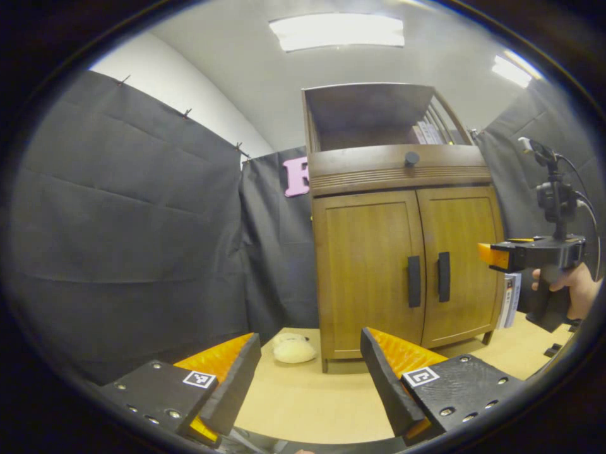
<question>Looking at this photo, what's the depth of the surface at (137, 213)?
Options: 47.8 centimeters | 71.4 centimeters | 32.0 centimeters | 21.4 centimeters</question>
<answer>71.4 centimeters</answer>
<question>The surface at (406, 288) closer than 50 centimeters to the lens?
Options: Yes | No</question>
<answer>Yes</answer>
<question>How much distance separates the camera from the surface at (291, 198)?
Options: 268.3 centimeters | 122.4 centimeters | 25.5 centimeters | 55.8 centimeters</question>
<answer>122.4 centimeters</answer>
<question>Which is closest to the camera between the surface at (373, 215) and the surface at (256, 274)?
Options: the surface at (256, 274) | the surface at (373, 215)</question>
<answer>the surface at (373, 215)</answer>
